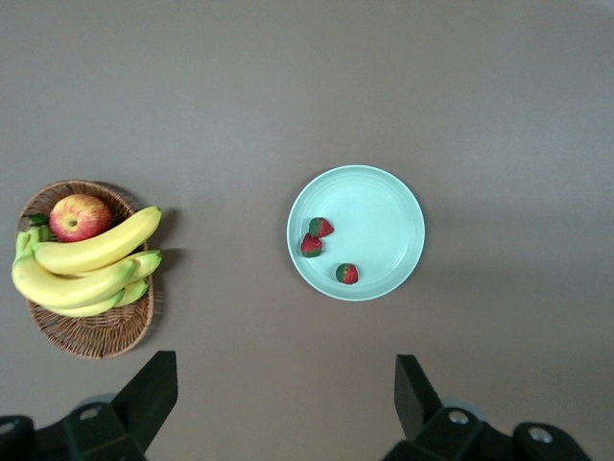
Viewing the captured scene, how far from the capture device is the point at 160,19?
53.0cm

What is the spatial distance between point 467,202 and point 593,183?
0.591 feet

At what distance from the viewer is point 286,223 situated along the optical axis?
566mm

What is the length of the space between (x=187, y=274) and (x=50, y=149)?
283mm

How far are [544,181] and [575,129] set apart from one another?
8.1 cm

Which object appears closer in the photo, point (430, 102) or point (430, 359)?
point (430, 102)

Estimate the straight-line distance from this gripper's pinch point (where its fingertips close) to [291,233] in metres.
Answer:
0.39

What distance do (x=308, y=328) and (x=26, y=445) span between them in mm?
507

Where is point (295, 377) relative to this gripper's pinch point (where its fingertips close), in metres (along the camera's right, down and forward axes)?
(-0.013, 0.170, 0.439)

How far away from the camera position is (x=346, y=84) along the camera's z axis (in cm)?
53.1

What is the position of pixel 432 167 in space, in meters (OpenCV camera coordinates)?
(0.178, -0.098, 0.542)

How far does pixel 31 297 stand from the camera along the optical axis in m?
0.49

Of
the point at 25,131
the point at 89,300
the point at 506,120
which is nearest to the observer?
the point at 89,300

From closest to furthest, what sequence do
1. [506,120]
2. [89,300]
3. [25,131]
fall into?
1. [89,300]
2. [506,120]
3. [25,131]

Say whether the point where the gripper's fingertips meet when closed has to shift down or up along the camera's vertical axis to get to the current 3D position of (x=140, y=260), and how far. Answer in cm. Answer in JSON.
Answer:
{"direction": "up", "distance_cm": 2.6}

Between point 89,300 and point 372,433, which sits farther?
point 372,433

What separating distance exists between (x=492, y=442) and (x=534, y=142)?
54.2 cm

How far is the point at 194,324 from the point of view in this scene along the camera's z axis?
59.9 centimetres

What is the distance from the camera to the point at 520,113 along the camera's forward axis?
524 mm

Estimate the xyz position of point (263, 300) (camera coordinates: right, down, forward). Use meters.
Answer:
(-0.074, 0.103, 0.587)

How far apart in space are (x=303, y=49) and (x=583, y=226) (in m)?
0.48

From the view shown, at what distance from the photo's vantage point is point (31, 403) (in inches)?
25.05

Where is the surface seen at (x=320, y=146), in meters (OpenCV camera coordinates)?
(0.016, -0.129, 0.547)

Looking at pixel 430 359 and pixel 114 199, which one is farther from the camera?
pixel 430 359

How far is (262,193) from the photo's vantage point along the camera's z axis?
1.842ft

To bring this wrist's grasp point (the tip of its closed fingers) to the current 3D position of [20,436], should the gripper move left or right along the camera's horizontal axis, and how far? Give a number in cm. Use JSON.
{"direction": "left", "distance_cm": 6.5}

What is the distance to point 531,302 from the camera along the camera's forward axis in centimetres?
56.4
